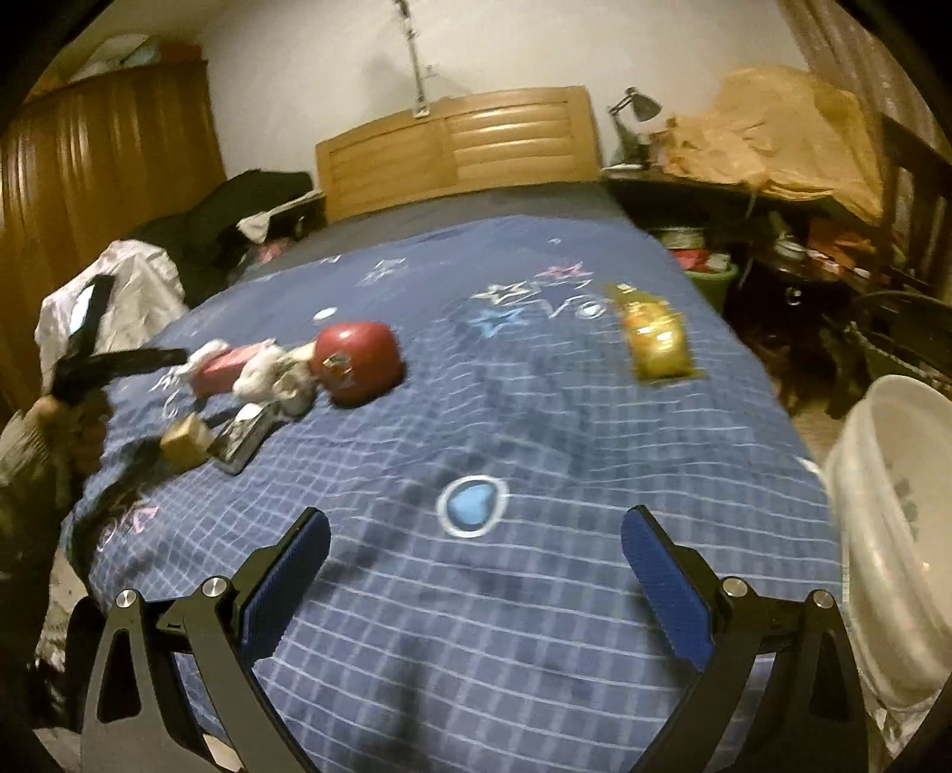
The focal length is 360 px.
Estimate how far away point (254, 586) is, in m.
0.066
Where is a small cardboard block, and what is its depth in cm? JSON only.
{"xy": [185, 443], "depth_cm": 25.6}
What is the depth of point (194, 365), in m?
0.344
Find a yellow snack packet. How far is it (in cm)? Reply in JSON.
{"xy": [655, 339], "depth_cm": 22.8}
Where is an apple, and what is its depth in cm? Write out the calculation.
Pixel: (360, 360)
Edge pixels: (316, 381), (397, 339)
Span in pixels = sqrt((397 - 316)^2 + (381 - 339)^2) = 91 px
Physical span ≈ 7.7 cm
Depth = focal length * physical span / span in pixels = 360 * 7.7 / 91 = 30.5 cm
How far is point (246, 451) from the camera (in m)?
0.260
